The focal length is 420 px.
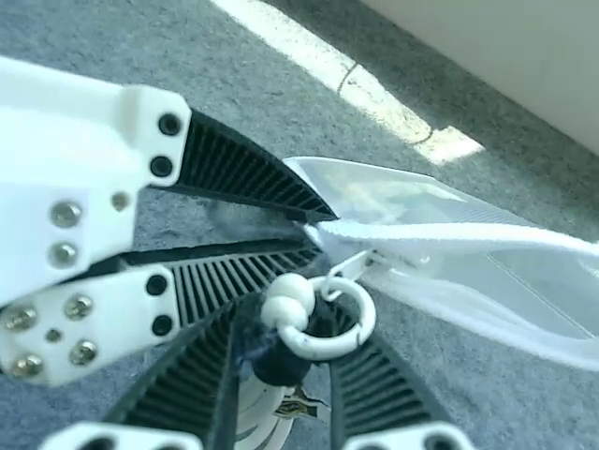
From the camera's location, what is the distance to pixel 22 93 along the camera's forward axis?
0.087m

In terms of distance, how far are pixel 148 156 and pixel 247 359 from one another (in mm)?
58

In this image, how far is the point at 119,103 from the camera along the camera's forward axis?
10.3 cm

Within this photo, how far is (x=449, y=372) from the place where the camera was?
0.901ft

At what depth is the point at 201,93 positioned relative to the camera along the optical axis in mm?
341

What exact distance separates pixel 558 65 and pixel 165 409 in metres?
0.472

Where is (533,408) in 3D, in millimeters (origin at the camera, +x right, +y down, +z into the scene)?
(146, 120, 278)

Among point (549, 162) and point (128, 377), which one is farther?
point (549, 162)

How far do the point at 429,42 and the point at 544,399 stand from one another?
37.3cm

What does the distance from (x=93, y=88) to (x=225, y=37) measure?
0.319 meters

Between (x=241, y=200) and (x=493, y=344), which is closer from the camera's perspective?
(x=241, y=200)

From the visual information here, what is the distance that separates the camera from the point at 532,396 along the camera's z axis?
0.926ft

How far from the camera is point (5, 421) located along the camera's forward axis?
0.200m

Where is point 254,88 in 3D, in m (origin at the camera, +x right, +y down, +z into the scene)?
(-0.048, -0.116, 0.360)

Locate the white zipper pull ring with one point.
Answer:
(319, 352)

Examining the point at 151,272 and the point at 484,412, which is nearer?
the point at 151,272

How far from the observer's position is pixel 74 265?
0.304ft

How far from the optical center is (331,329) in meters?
0.105
